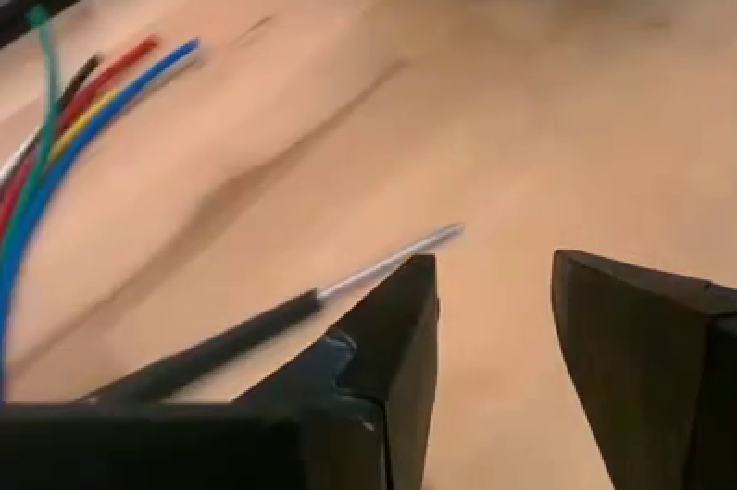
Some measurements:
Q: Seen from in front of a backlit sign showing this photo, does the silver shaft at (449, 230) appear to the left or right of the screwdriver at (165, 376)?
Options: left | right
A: right
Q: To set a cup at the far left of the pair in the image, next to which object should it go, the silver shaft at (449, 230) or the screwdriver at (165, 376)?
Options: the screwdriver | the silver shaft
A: the screwdriver
